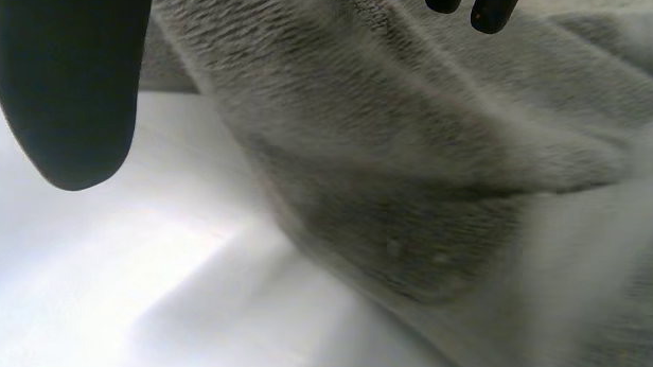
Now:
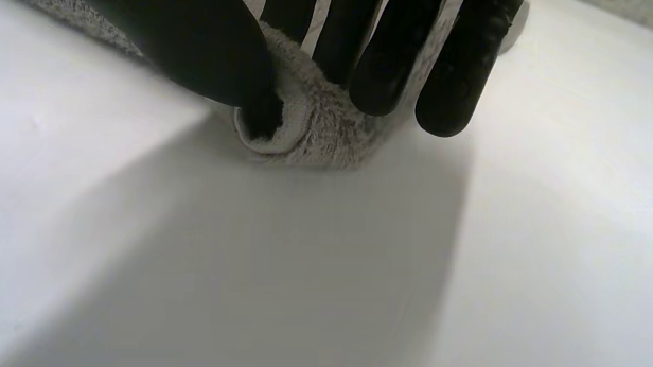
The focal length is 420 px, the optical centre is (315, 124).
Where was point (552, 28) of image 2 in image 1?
out of view
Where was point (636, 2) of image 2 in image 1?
out of view
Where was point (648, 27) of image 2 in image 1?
out of view
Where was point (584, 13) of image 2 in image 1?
out of view
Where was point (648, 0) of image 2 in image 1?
out of view
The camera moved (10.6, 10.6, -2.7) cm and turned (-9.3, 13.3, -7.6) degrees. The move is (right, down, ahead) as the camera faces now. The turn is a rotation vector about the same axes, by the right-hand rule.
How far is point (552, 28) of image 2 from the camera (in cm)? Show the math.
Match in image 1: out of view, so can't triangulate
Depth ≈ 47.9 cm
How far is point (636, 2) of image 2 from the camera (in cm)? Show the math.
Match in image 1: out of view, so can't triangulate
Depth ≈ 56.7 cm
